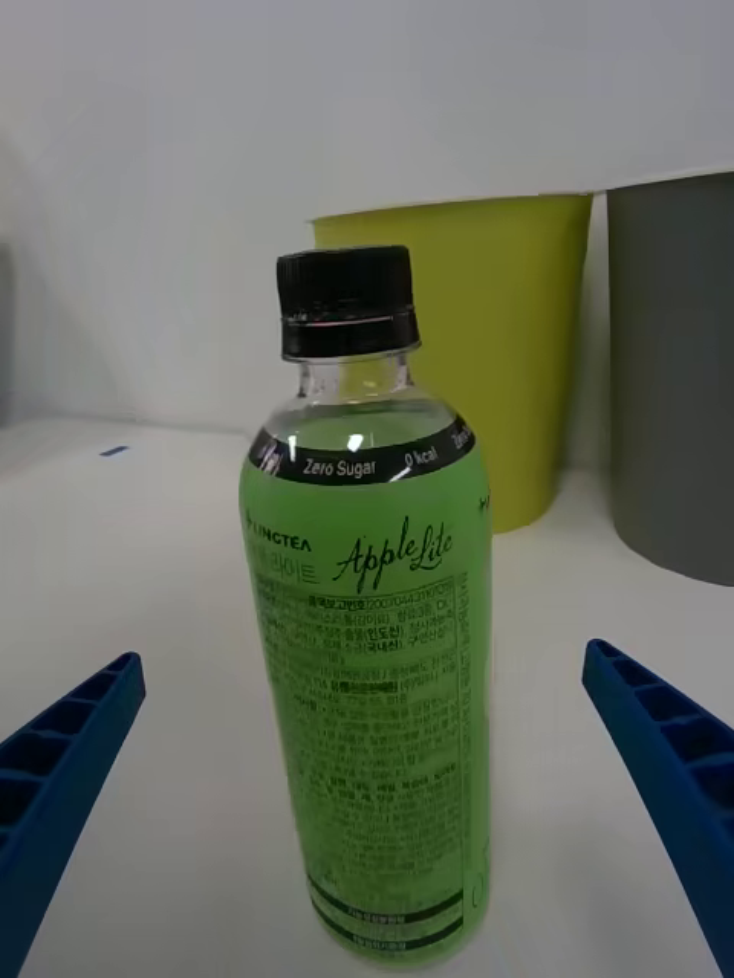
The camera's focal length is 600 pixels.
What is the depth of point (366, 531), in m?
0.123
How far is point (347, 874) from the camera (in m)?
0.168
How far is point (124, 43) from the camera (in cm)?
61.1
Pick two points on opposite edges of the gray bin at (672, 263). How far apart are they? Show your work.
Physical size: about 22.4 cm
Edges: (670, 182), (670, 569)
Apparent size = 569 - 182 = 387 px
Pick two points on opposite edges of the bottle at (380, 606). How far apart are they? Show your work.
Physical size: about 5.6 cm
Edges: (259, 614), (488, 600)
Apparent size = sqrt((488 - 259)^2 + (614 - 600)^2) = 229 px
